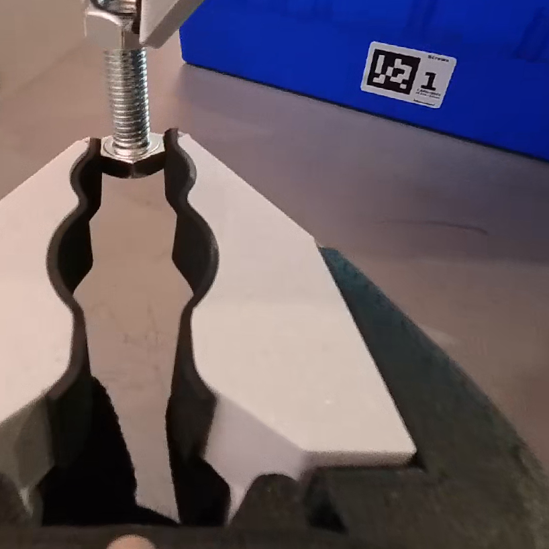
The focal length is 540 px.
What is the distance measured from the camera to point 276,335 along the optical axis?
0.082 metres

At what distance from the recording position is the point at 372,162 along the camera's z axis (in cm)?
29.4

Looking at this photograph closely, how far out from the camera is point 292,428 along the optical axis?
7.1 cm

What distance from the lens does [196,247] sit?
10.0cm
